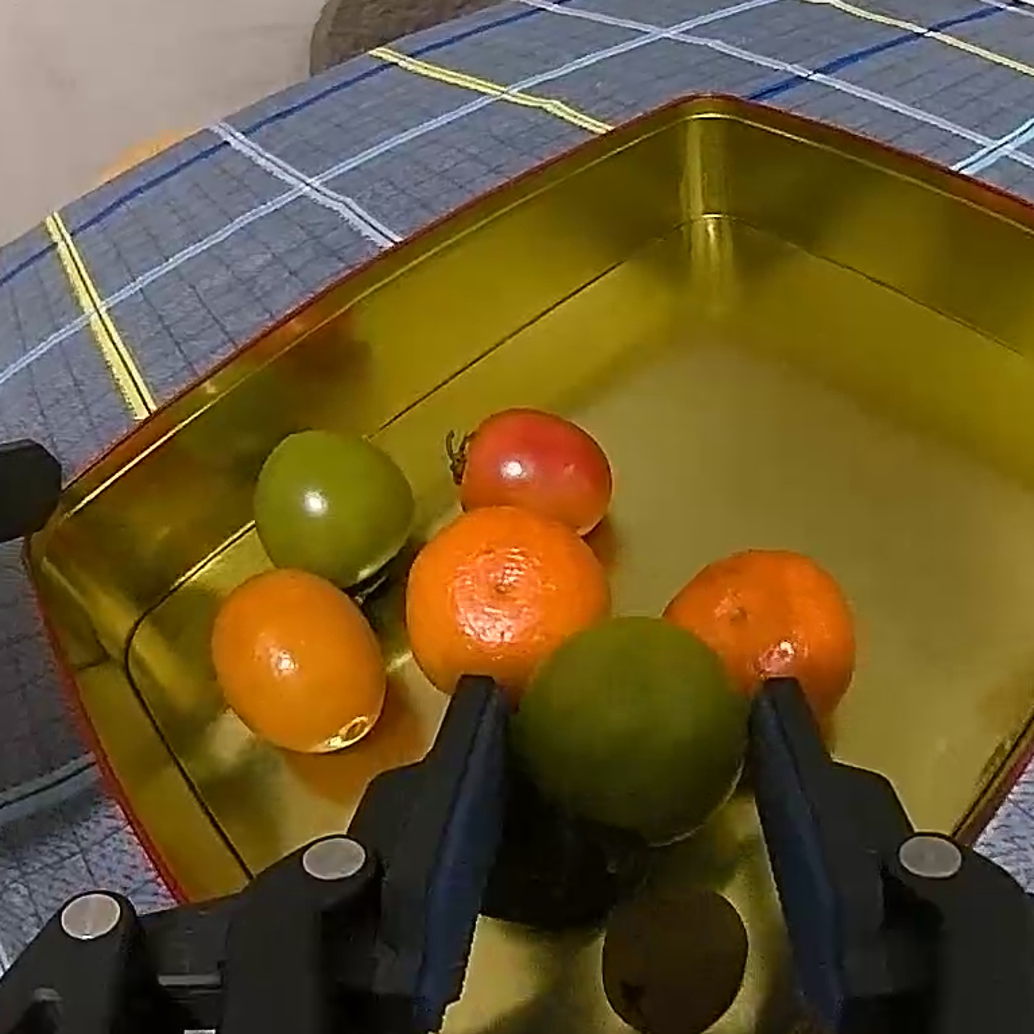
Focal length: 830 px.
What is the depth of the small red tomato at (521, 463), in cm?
19.0
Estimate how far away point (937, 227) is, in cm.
21.3
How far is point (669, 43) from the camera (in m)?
0.40
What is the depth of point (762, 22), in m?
0.42
